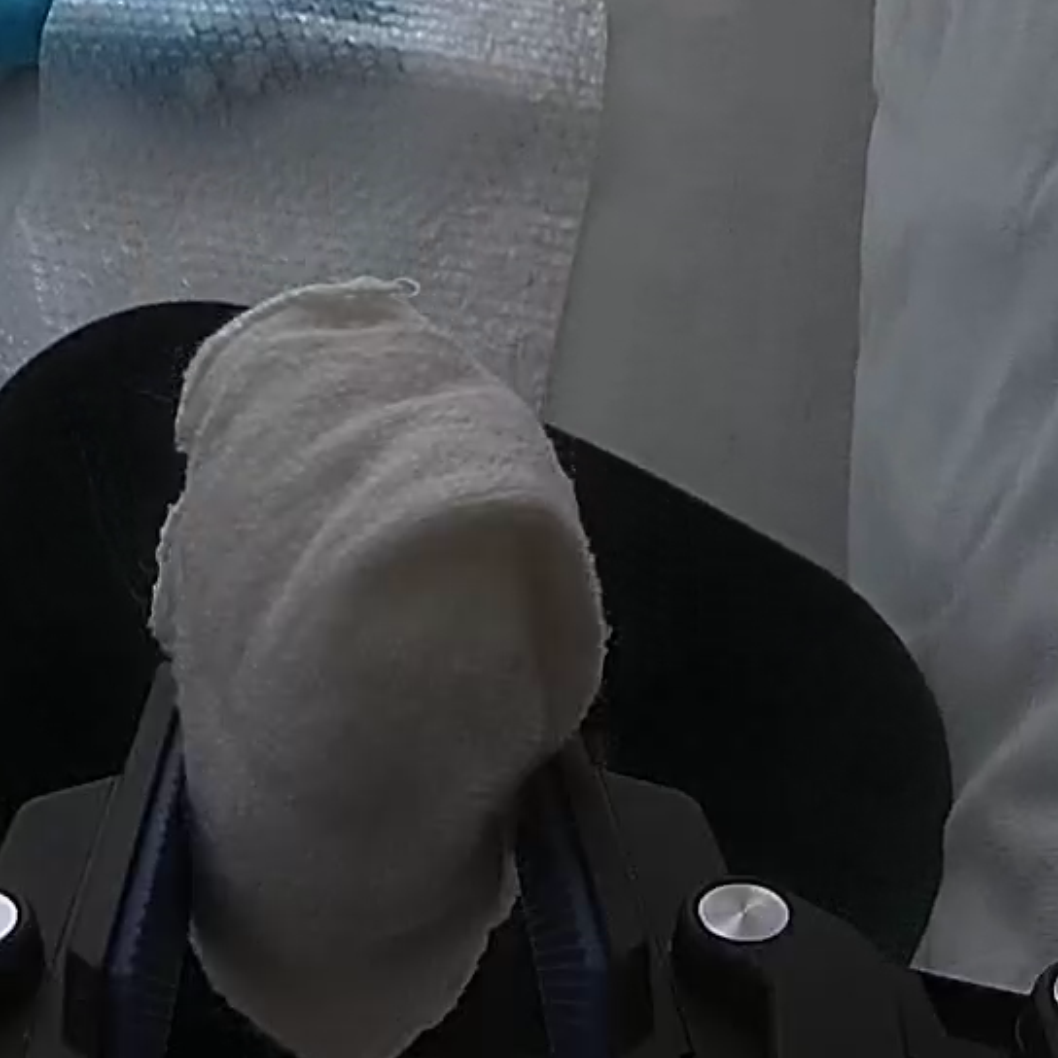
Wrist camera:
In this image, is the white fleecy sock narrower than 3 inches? yes
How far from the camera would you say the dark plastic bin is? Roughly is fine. Somewhere near 8 inches.
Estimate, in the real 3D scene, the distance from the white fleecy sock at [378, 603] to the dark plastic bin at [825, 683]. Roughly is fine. Around 6 inches, point to point.
